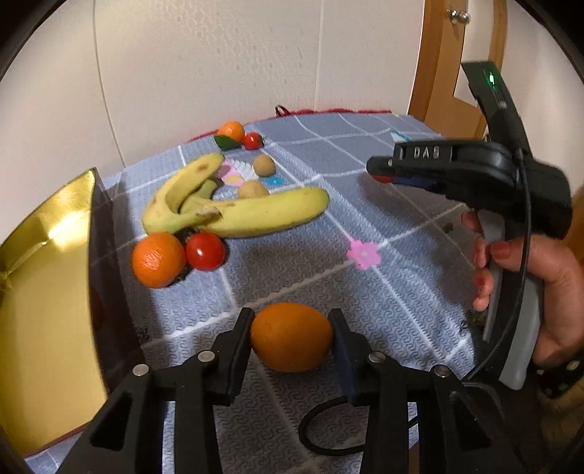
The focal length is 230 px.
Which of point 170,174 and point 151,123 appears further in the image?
point 151,123

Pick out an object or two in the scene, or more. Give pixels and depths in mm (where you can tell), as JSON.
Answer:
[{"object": "small tomato", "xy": [205, 252], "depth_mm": 147}, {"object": "black cable", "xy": [303, 427]}, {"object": "gold-lined box", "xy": [44, 292]}, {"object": "blue-grey patterned cloth", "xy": [402, 292], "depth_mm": 152}, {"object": "mandarin", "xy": [159, 259], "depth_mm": 126}]

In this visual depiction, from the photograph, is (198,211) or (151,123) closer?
(198,211)

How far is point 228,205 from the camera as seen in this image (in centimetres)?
16.1

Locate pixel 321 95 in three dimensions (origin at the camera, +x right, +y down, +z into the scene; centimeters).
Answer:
(6.5, -31.4, 42.2)

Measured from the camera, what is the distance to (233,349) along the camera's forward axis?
79 mm

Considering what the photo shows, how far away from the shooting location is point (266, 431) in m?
0.087

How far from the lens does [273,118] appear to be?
0.387 m

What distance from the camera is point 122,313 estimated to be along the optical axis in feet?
0.410

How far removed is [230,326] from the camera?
0.131 meters

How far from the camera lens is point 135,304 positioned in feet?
0.440

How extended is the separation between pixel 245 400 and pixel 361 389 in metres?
0.075

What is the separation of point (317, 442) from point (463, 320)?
0.467 feet

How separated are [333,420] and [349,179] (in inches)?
9.35

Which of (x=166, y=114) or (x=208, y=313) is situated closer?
(x=208, y=313)

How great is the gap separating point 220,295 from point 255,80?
38.1 centimetres

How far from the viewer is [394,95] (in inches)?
19.86

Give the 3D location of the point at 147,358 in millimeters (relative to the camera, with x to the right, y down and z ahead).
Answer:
(-95, 77, 108)
